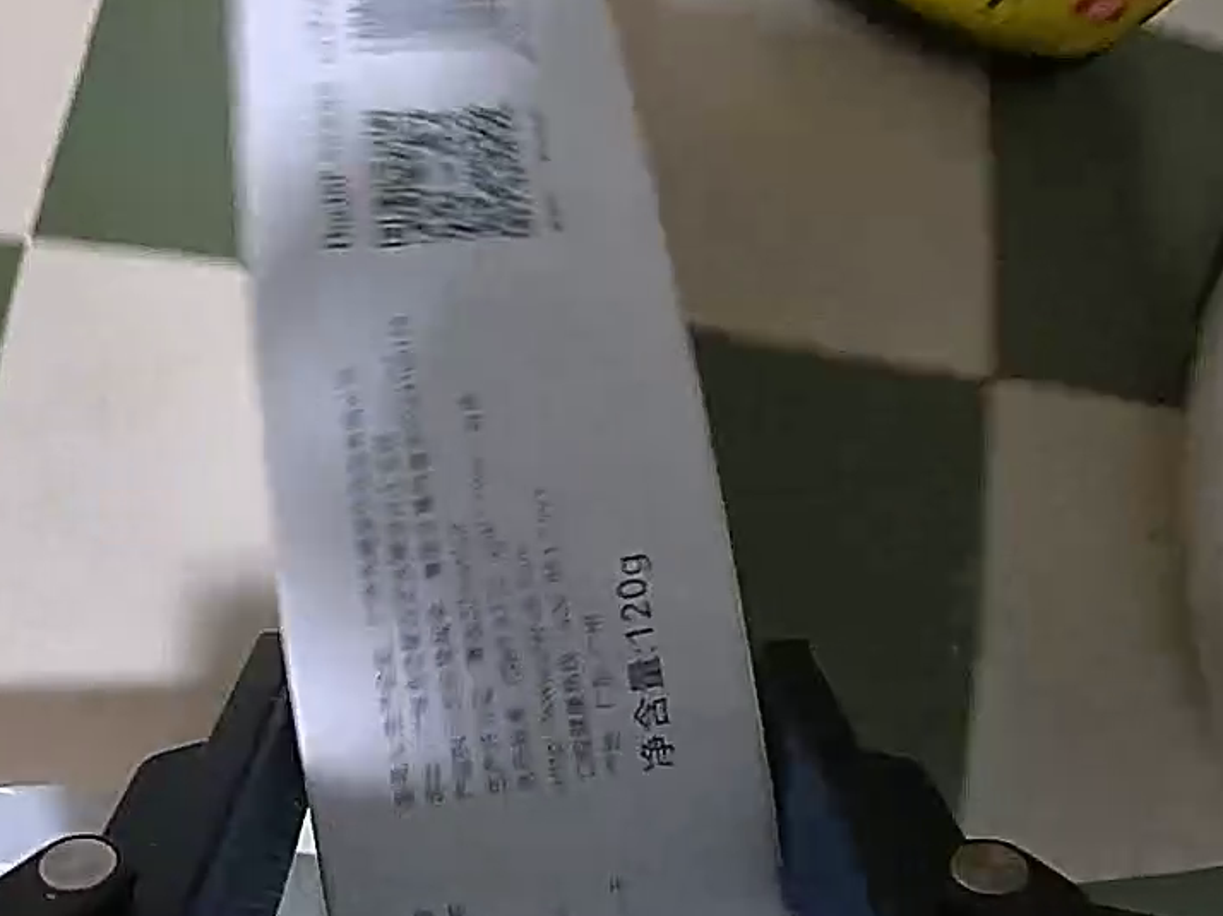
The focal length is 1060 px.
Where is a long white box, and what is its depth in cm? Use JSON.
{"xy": [487, 428], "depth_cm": 10.6}
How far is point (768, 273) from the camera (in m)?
0.143
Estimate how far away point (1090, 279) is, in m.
0.149
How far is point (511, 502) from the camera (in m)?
0.104
